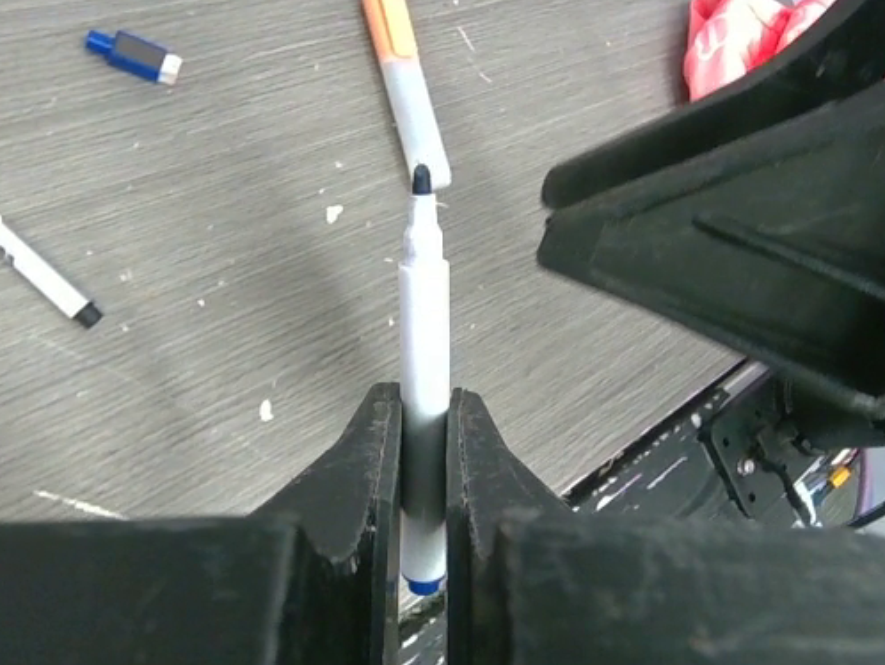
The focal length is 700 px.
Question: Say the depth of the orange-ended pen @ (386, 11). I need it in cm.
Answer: The orange-ended pen @ (386, 11) appears at a camera distance of 37.9 centimetres.

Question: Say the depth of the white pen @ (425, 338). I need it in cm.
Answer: The white pen @ (425, 338) appears at a camera distance of 12.3 centimetres.

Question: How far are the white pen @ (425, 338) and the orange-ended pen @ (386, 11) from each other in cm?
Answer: The actual distance between the white pen @ (425, 338) and the orange-ended pen @ (386, 11) is close to 31.0 centimetres.

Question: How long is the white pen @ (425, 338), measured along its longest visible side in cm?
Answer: At its longest, the white pen @ (425, 338) measures roughly 8.0 centimetres.

